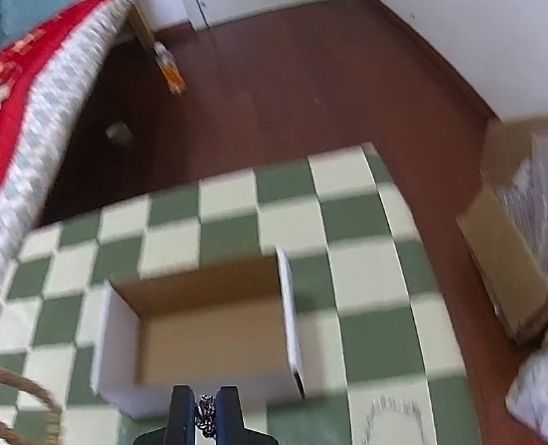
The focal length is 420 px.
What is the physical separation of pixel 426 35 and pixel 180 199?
143.6 centimetres

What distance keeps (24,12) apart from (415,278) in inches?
83.38

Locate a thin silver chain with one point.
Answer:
(205, 412)

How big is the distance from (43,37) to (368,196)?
1495 millimetres

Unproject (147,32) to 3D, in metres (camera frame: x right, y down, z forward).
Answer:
(-0.669, -1.115, 2.146)

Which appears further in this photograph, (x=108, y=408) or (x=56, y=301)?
(x=56, y=301)

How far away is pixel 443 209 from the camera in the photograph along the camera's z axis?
41.71 inches

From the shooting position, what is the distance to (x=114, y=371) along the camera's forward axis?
0.360 meters

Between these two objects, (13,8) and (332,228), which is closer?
(332,228)

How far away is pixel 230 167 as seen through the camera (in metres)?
1.316

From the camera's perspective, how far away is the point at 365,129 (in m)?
1.324

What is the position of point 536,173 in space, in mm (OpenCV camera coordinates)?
(592, -132, 799)

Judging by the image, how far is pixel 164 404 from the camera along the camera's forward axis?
0.349 meters

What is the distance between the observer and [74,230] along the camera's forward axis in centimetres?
57.9

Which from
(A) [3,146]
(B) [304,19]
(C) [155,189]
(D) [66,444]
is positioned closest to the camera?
(D) [66,444]

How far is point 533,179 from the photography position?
0.815 meters

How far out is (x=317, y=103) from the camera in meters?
1.466

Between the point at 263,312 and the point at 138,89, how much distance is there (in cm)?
173.6
